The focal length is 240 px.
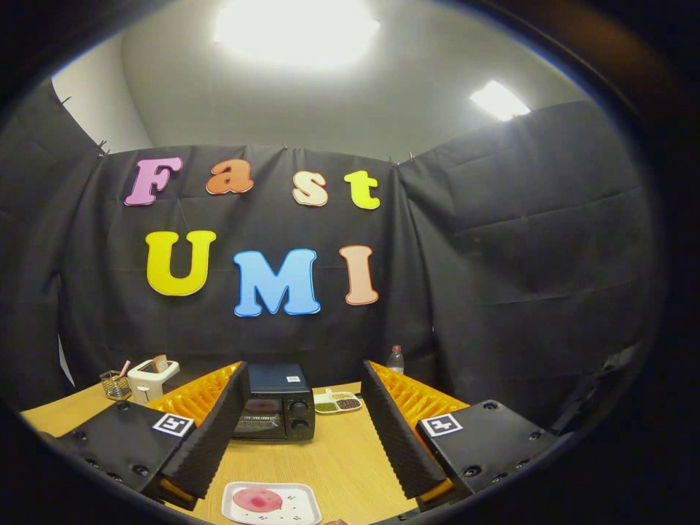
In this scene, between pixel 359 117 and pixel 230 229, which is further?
pixel 359 117

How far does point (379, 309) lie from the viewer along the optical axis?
1.09 m

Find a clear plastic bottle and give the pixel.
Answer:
(395,359)

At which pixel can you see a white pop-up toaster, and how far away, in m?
(152, 378), 0.378 m

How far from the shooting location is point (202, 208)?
2.965 ft

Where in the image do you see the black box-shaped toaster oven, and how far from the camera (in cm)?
(275,402), 39.5 cm

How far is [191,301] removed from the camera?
0.78 m

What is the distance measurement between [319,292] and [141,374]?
0.77 meters

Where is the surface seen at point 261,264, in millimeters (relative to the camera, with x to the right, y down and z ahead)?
(-364, 7, 938)

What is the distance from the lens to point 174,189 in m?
0.86

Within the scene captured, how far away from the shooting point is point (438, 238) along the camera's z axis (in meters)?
1.09

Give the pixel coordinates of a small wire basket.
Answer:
[115, 385]

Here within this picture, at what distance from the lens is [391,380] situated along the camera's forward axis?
11.5cm

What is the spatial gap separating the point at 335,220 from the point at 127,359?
3.970 ft

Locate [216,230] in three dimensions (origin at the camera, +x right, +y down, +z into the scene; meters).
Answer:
(-0.565, -0.164, 0.906)

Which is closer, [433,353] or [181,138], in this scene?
[433,353]

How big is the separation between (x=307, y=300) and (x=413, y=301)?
497 millimetres

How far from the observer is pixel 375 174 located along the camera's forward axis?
133.6 centimetres

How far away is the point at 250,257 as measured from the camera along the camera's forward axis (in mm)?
929

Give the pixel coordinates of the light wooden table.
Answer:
[341,455]

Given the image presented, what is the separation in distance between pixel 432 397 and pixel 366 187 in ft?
4.31

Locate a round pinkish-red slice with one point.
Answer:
[258,499]
